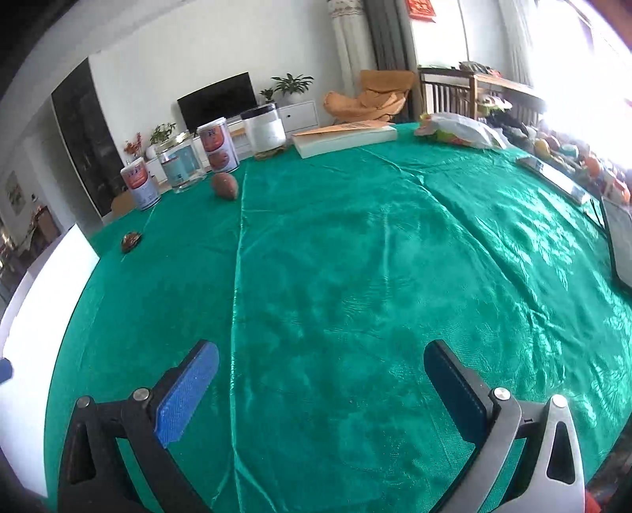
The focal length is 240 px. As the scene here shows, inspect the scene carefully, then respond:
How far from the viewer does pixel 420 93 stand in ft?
5.535

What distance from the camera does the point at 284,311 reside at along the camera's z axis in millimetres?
187

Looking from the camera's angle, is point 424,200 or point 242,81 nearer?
point 424,200

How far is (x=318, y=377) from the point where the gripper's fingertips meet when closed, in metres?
0.035

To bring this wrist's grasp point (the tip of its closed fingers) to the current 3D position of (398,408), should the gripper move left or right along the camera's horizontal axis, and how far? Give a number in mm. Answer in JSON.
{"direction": "right", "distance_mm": 45}

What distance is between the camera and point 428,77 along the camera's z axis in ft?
5.067

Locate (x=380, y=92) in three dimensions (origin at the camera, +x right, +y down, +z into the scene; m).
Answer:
(0.574, -1.675, 1.779)

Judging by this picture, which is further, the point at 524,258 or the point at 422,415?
the point at 524,258

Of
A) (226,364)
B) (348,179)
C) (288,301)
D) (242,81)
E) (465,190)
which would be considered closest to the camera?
(226,364)

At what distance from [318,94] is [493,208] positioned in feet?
9.394

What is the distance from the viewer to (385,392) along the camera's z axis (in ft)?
0.425

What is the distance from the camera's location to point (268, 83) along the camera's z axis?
208.5 centimetres

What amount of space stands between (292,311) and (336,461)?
11.5 cm

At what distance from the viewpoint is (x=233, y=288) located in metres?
0.216

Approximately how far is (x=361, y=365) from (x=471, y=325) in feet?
0.273

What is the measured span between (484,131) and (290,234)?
455 millimetres

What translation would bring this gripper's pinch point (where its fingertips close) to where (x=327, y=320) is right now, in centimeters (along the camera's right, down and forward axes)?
(0.5, -0.1, 4.5)

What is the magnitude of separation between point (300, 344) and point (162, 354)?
0.422 ft

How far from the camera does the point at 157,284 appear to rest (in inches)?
9.72

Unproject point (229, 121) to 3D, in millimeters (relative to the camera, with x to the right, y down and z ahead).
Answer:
(-1038, -1724, 2268)

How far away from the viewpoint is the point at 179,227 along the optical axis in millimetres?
336

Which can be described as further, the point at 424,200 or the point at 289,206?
the point at 289,206

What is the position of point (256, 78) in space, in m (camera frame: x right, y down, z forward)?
(-0.702, -2.160, 2.018)

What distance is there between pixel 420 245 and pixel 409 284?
0.049 metres

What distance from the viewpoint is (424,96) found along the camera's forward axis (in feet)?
5.556

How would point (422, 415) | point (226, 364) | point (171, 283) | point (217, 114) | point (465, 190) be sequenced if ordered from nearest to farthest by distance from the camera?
point (422, 415) → point (226, 364) → point (171, 283) → point (465, 190) → point (217, 114)

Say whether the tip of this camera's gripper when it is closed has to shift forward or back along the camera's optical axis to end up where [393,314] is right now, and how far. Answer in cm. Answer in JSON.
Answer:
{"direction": "forward", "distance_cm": 3.8}
